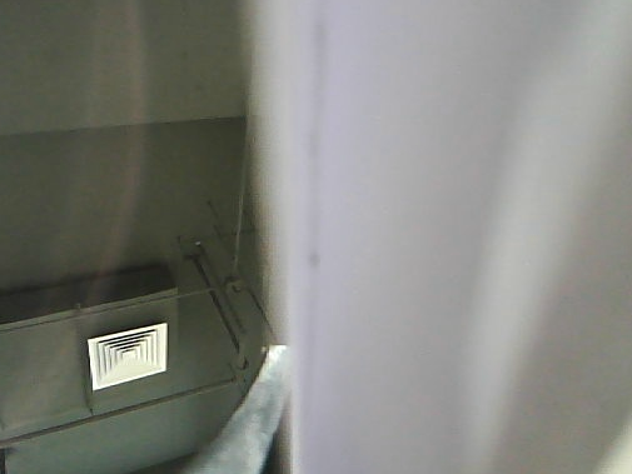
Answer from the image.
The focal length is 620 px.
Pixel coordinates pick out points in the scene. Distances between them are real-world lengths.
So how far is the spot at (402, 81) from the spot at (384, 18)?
The estimated distance from the spot at (384, 18) to the spot at (402, 81) is 10 mm.
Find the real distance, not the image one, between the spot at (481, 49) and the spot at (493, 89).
Straight-line distance, the spot at (481, 49) to the spot at (493, 89): 6 mm.
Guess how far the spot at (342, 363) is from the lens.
In this image, the depth of the spot at (342, 363) is roughly 100 mm.
